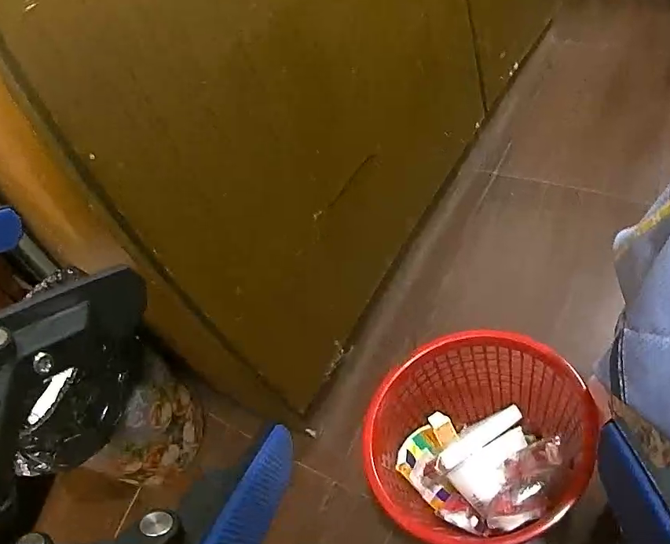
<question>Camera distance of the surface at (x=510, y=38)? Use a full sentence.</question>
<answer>Along the camera's viewing axis, the surface at (x=510, y=38) is 86.3 cm out.</answer>
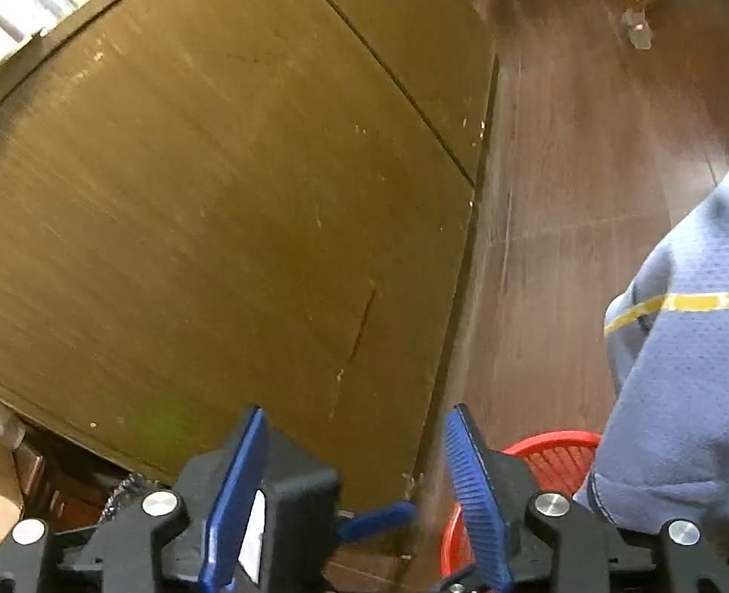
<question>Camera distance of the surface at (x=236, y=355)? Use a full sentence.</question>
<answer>Along the camera's viewing axis, the surface at (x=236, y=355) is 38.4 cm out.</answer>
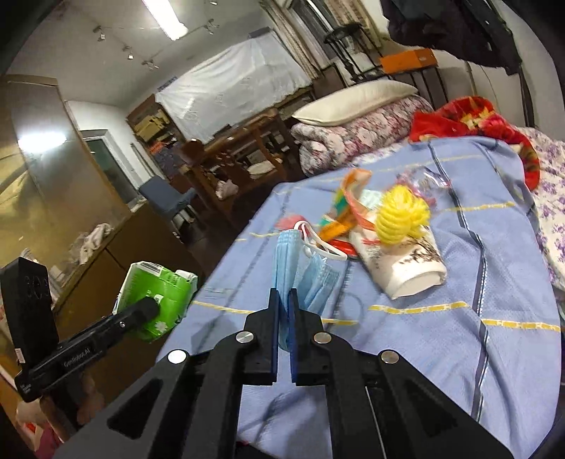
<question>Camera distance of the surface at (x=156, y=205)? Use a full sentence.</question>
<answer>Along the camera's viewing axis, the surface at (x=156, y=205) is 212.8 cm out.</answer>
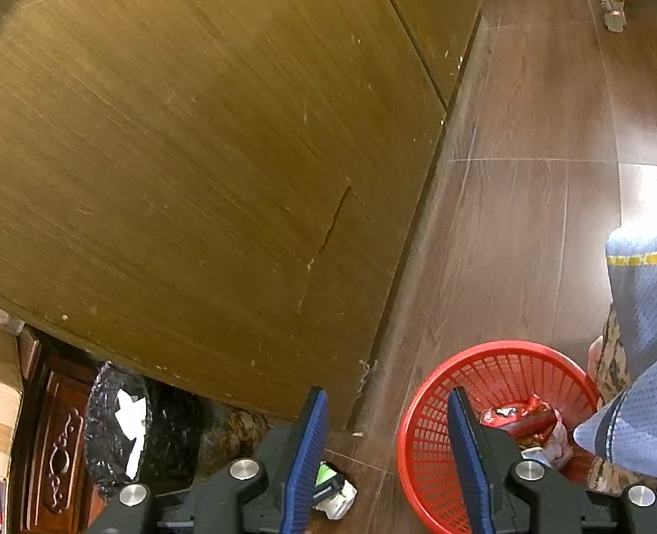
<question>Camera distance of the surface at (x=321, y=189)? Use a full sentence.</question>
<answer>Along the camera's viewing axis, the surface at (x=321, y=189) is 42.5 cm out.</answer>
